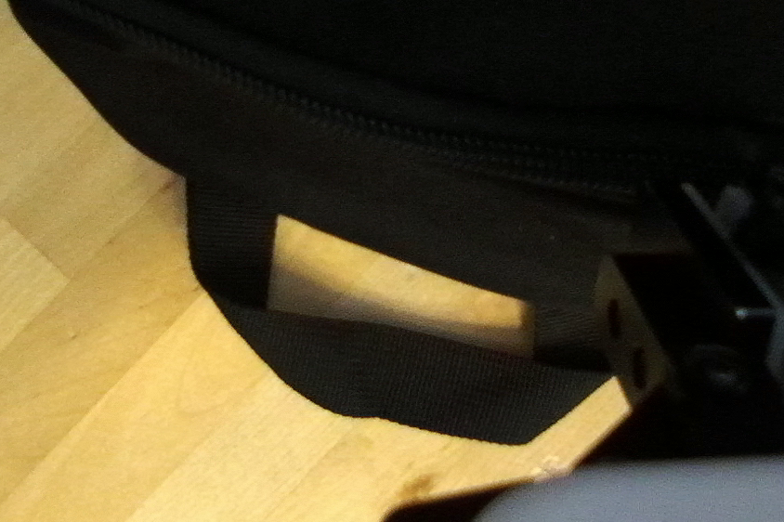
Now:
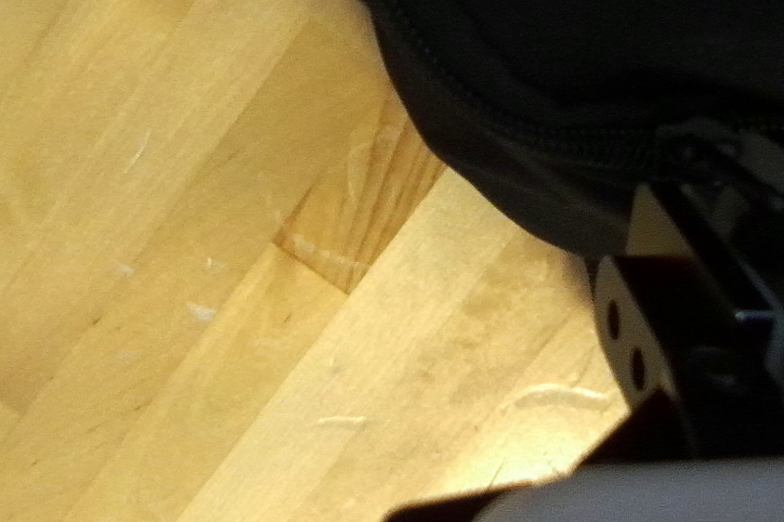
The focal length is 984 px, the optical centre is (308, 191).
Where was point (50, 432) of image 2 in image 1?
[97, 303]
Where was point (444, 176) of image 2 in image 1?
hidden
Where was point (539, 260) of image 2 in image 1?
hidden
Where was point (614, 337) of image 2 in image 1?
on the gripper
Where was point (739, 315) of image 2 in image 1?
on the gripper
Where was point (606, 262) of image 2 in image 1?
on the gripper
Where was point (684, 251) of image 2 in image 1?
on the gripper
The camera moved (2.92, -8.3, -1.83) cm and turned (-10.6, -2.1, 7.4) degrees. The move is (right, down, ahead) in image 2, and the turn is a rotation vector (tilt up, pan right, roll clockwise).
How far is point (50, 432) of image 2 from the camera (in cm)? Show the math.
Same point in image 1: (97, 303)
Lens distortion: small
Corrected for the turn = (97, 303) rotated by (10.6, 2.1, -7.4) degrees = (140, 144)
Disparity in y = 144 - 432 = -288 px
Pixels from centre = 144 - 191 = -47 px
Depth = (focal length × move down - pixels from centre × move ahead) / disparity = (984 × (-8.3) - (-47) × (-1.83)) / (-288) = (-8167.2 - 86.01) / (-288) = -8253.21 / (-288) = 28.7 cm
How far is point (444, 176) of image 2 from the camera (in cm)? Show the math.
Same point in image 1: hidden, so can't triangulate
Depth by eye ≈ 27.4 cm
